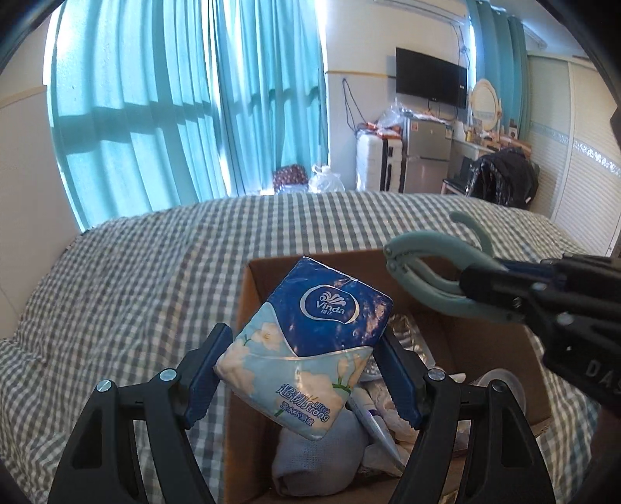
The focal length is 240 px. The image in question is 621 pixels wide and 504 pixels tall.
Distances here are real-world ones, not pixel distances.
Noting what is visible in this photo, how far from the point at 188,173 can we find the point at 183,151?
13.8 cm

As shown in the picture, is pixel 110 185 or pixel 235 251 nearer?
pixel 235 251

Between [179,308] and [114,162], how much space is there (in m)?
0.82

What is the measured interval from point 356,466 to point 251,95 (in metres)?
2.22

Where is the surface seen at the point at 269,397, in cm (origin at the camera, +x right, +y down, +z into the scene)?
(-1.2, 4.8, 7.6)

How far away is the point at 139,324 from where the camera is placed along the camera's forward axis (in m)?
0.25

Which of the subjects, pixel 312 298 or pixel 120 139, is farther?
pixel 120 139

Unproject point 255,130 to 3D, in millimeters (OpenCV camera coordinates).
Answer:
(-403, -1172, 1809)

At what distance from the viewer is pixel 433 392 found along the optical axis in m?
0.07

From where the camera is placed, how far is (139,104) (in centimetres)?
69.6

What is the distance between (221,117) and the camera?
1647 mm

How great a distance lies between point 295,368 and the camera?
83 mm

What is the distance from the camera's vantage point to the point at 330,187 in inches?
56.99

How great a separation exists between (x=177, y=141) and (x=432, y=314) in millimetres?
1371

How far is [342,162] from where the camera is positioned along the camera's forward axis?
6.304ft

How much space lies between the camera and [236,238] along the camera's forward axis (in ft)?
1.25

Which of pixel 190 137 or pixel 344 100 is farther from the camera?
pixel 344 100
